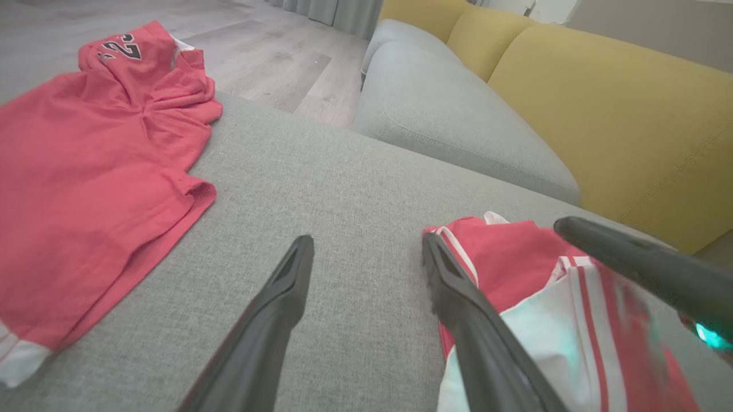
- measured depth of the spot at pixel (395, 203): 278mm
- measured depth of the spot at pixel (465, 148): 617mm
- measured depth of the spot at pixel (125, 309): 142mm
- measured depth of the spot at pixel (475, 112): 748mm
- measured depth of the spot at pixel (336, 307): 179mm
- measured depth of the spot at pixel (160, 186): 195mm
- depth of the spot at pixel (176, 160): 222mm
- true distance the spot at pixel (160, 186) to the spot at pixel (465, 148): 572mm
